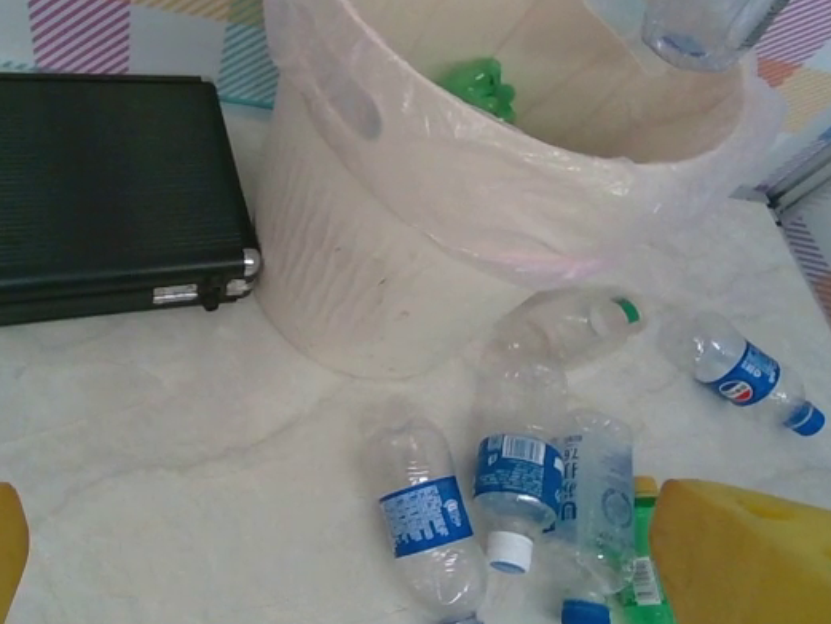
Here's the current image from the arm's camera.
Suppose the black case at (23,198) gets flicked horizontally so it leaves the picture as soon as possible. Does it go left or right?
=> Left.
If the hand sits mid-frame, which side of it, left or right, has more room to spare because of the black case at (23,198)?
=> Right.
